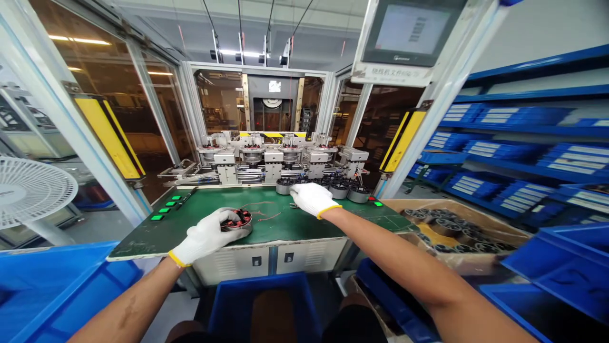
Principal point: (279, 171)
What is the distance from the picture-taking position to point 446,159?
182.9 cm

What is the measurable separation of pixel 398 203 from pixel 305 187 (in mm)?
502

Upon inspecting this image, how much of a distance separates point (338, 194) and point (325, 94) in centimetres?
93.7

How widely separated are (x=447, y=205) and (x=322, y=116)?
935mm

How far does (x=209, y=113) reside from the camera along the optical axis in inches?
244.22

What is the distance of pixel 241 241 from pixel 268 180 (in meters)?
0.272

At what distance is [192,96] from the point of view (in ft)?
3.050

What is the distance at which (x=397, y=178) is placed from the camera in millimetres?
546

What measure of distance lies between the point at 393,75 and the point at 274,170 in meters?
0.461

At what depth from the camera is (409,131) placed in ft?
1.470

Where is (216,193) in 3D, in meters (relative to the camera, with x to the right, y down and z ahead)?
(-0.247, 0.114, 0.582)

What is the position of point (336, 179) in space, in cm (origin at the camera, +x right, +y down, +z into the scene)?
(22.1, 4.1, 57.2)

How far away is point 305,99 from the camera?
4.751 feet

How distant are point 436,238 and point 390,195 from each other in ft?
0.764

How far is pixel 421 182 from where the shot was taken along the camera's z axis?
241.5 cm

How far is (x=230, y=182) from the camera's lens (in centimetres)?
52.8

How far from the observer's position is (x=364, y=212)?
452 mm

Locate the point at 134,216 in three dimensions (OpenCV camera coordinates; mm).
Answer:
(-476, 198, 487)
